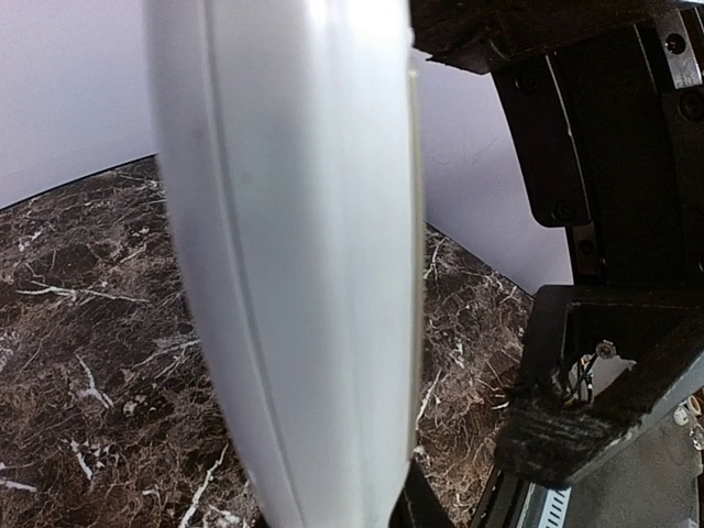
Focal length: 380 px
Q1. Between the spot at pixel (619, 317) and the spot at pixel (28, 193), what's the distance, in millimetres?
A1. about 679 mm

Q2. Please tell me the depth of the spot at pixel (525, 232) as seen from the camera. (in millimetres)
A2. about 696 mm

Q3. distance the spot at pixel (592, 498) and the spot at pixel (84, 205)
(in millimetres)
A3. about 820 mm

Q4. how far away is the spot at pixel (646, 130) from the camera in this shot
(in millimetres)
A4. about 77 mm

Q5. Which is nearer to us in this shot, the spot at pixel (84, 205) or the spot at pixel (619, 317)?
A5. the spot at pixel (619, 317)

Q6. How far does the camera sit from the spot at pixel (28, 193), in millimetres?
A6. about 437 mm

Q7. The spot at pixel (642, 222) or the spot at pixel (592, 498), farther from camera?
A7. the spot at pixel (592, 498)

